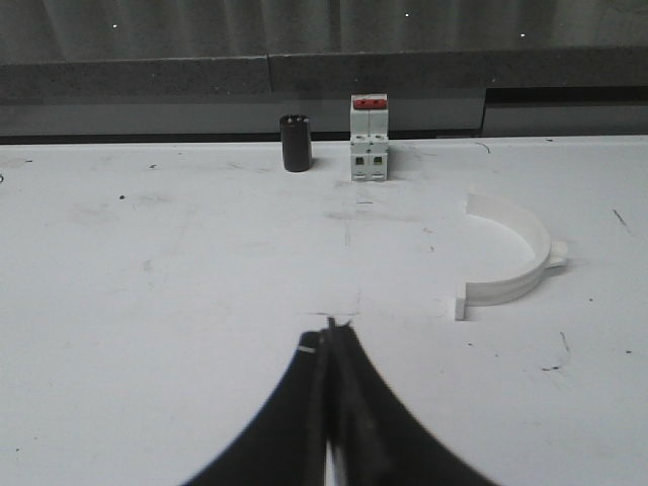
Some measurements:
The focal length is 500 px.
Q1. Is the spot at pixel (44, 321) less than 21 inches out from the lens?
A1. yes

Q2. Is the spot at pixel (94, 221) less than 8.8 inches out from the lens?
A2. no

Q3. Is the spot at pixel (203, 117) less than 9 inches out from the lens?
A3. no

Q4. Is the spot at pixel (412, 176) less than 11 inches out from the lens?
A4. no

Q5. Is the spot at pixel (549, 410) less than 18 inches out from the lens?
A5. yes

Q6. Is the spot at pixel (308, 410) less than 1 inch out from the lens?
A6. no

